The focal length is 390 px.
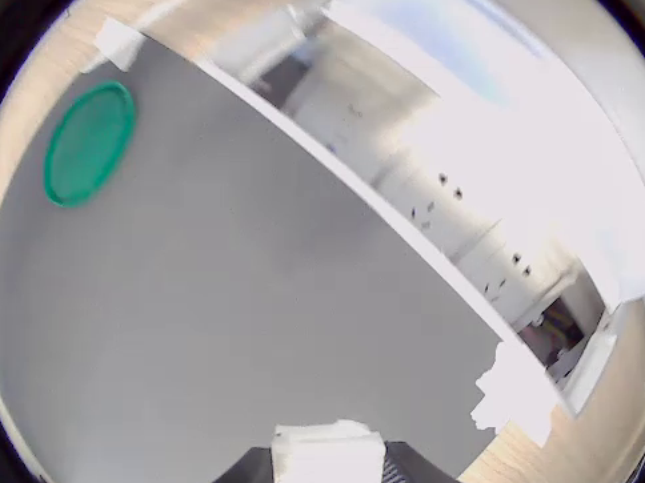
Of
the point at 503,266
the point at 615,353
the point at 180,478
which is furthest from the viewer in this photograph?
the point at 503,266

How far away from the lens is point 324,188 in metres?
0.179

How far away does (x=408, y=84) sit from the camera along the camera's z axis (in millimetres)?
267

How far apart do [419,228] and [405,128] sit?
0.080 metres

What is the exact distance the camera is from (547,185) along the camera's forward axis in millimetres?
200

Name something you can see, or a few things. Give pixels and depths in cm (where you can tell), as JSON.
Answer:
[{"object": "tiny white terminal", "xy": [327, 474]}, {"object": "green lid", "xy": [89, 141], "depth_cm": 17.0}]

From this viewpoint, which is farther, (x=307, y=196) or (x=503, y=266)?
(x=503, y=266)

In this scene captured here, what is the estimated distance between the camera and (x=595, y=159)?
0.148 metres

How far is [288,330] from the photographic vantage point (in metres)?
0.170

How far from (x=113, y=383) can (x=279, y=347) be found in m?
0.101

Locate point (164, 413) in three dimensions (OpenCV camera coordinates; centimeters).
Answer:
(-8.4, 8.7, 15.7)

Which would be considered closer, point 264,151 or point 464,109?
point 264,151

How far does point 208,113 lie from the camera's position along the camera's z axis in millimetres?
180

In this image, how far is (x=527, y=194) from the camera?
0.868 ft

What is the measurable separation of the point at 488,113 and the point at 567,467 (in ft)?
0.937

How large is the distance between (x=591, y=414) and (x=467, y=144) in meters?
0.251

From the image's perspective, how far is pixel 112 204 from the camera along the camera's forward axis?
0.169 metres

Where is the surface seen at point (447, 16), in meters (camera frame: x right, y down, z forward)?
(0.067, -0.129, 0.155)
